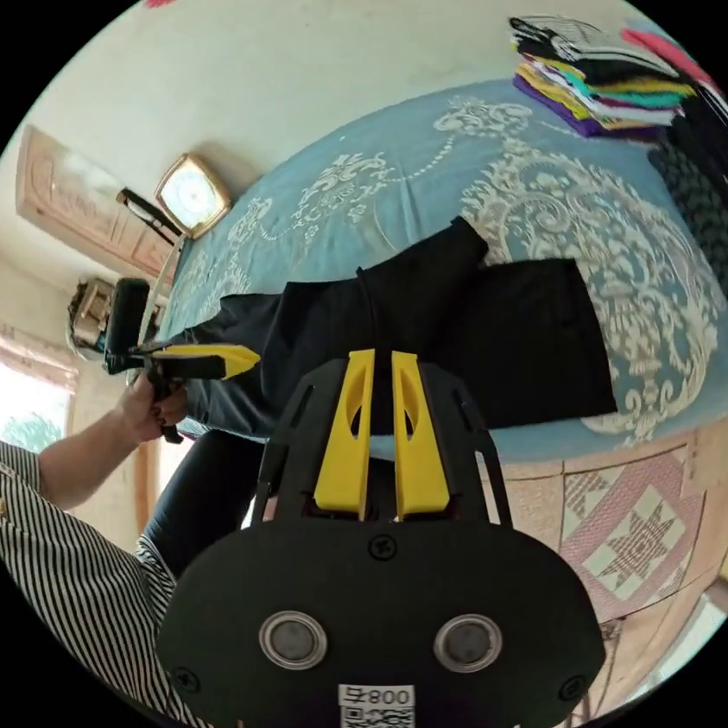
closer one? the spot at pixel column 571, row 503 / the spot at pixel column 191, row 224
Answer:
The spot at pixel column 571, row 503
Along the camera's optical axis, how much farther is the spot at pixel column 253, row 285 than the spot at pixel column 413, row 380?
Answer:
Around 29.7 centimetres
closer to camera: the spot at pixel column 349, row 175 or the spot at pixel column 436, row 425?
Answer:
The spot at pixel column 436, row 425
